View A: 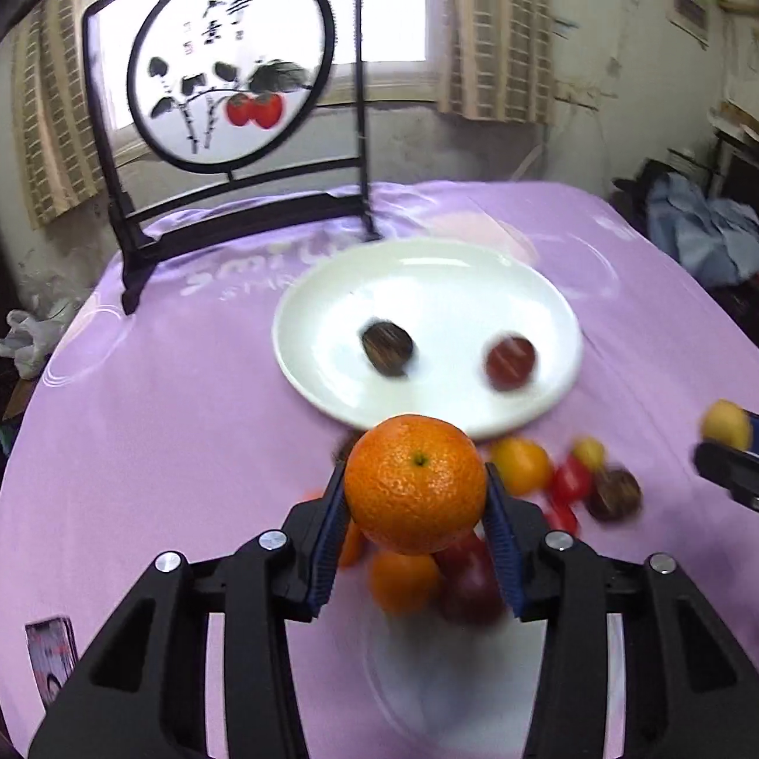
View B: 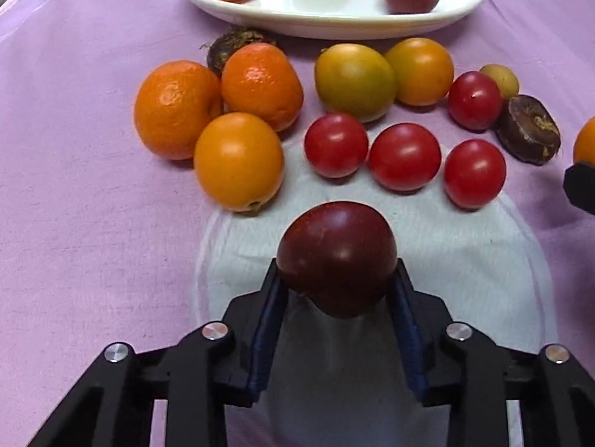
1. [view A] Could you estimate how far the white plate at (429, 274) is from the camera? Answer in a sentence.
I'd estimate 14.3 inches.
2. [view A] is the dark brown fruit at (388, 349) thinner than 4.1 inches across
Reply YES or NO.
YES.
